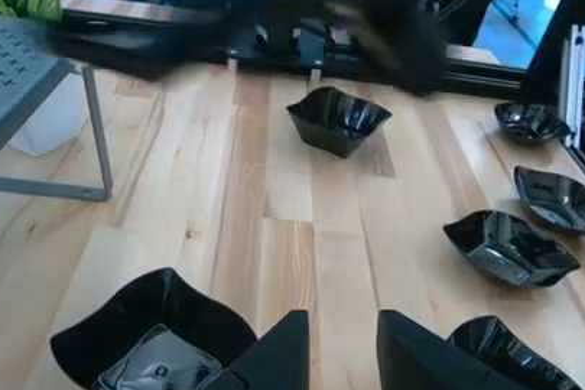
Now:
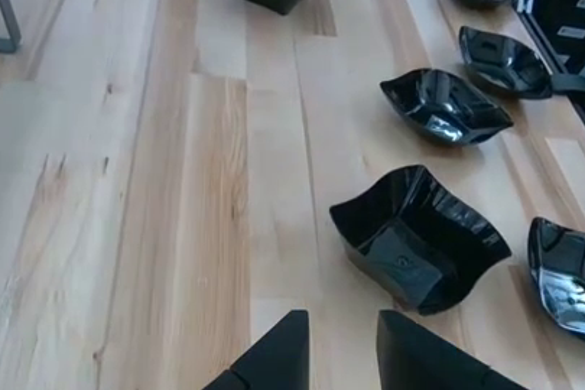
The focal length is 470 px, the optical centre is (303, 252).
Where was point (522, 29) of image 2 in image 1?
[571, 162]
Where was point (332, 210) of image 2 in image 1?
hidden
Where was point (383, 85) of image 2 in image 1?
[446, 229]
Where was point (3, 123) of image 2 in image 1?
[93, 270]
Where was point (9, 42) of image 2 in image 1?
[102, 191]
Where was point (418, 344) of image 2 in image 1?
on the gripper
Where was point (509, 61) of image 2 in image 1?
[565, 199]
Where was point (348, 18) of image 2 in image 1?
[405, 159]
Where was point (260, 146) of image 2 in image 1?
[329, 290]
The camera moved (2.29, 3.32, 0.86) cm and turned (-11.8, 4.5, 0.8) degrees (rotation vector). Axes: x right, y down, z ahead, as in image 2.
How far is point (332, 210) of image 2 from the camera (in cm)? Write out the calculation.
Match in image 1: hidden, so can't triangulate
Depth ~ 27.0 cm
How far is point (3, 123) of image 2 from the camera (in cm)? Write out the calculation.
Match in image 1: (93, 270)
Lens distortion: small
Corrected for the turn = (93, 270) rotated by (11.8, -4.5, -0.8) degrees = (43, 175)
Shift in y = 175 - 123 = 52 px
Pixels from centre = 175 - 252 = -77 px
Depth = (focal length * move down - pixels from centre * move ahead) / shift = (470 * 3.32 - (-77) * 0.86) / 52 = (1560.4 - (-66.22)) / 52 = 1626.62 / 52 = 31.3 cm
